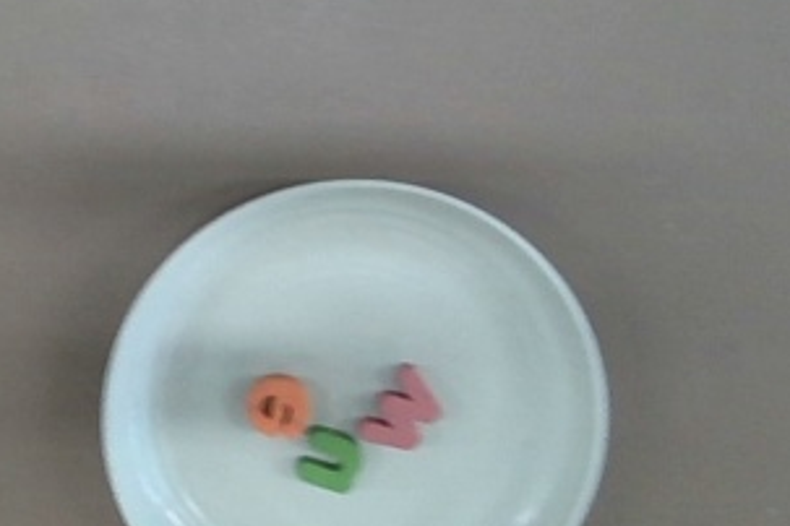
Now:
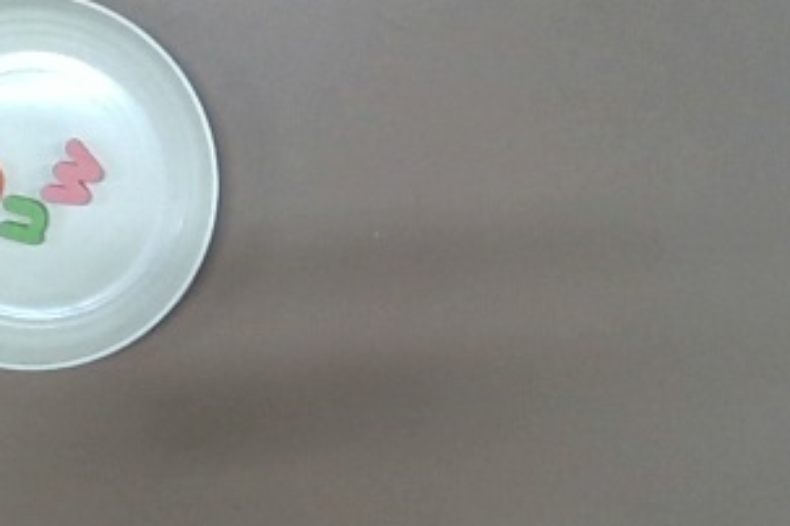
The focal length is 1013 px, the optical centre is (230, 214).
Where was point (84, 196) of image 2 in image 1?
[411, 438]
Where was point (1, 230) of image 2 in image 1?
[298, 468]
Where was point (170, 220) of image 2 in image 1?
[522, 479]
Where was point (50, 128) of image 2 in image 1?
[377, 347]
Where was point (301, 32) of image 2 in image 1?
[717, 254]
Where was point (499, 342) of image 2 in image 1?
out of view
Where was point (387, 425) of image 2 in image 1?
out of view
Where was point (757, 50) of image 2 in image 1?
out of view
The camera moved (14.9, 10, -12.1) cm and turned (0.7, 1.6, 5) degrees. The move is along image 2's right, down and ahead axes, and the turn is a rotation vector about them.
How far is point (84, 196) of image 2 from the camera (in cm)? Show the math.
Same point in image 1: (411, 438)
Lens distortion: small
With the camera's turn undone = (411, 438) rotated by (-0.7, -1.6, -5) degrees = (402, 434)
Disparity in x = 402 − 84 = 318 px
Pixels from centre = 402 − 230 = 172 px
Depth = (focal length × move right − pixels from centre × move ahead) / disparity = (1013 × 14.9 − 172 × (-12.1)) / 318 = (15093.7 − (-2081.2)) / 318 = 17174.9 / 318 = 54.0 cm
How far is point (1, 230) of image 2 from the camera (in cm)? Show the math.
Same point in image 1: (298, 468)
Lens distortion: small
With the camera's turn undone = (298, 468) rotated by (-0.7, -1.6, -5) degrees = (292, 475)
Disparity in x = 292 − 1 = 291 px
Pixels from centre = 292 − 230 = 62 px
Depth = (focal length × move right − pixels from centre × move ahead) / disparity = (1013 × 14.9 − 62 × (-12.1)) / 291 = (15093.7 − (-750.2)) / 291 = 15843.9 / 291 = 54.4 cm
